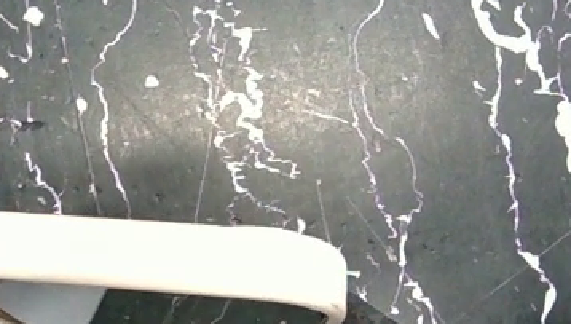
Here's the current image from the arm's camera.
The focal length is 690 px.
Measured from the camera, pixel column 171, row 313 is 0.124 metres away.
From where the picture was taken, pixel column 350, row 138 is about 0.262 metres away.
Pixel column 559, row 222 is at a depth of 0.275 metres.
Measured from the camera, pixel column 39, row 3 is 0.243 metres away.
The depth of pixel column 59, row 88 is 0.244 metres.
